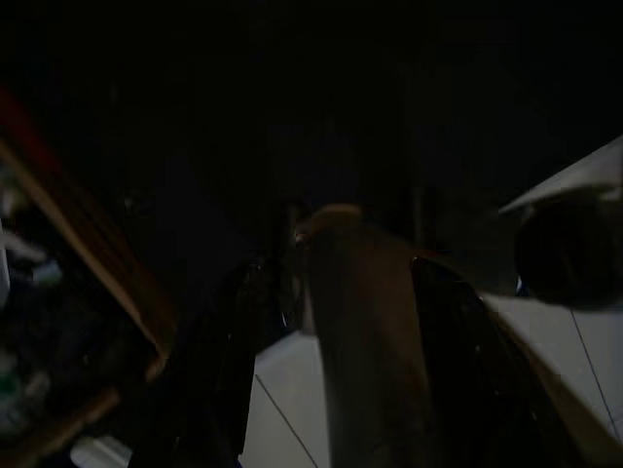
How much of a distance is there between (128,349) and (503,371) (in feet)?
1.90

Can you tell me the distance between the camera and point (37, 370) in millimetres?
526

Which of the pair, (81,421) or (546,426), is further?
(81,421)

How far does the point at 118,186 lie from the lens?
0.61 meters

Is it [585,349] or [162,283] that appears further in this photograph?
[585,349]

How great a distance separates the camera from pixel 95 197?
607 mm

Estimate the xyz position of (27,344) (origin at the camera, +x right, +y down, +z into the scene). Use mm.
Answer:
(-369, 144, 511)

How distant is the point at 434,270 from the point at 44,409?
65.3cm

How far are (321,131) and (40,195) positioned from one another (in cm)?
39.5

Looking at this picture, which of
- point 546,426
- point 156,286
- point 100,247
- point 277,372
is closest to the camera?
point 546,426

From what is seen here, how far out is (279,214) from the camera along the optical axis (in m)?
0.65

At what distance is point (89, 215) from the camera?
0.53 metres

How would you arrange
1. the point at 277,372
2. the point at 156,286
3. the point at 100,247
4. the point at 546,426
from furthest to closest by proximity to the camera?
the point at 277,372
the point at 156,286
the point at 100,247
the point at 546,426

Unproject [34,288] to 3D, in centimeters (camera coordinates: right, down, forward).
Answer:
(-35.6, 7.1, 50.3)

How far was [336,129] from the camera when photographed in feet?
2.12

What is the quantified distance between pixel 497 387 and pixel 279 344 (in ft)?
2.25

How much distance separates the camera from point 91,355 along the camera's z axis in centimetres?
54.3

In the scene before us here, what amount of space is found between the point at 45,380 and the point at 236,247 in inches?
12.50

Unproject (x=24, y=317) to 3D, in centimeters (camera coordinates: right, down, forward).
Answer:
(-36.9, 10.8, 50.5)

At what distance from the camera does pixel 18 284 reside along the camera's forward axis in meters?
0.50

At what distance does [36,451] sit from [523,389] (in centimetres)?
66.4

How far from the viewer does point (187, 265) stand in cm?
65.3

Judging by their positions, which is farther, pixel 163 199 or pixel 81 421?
pixel 163 199
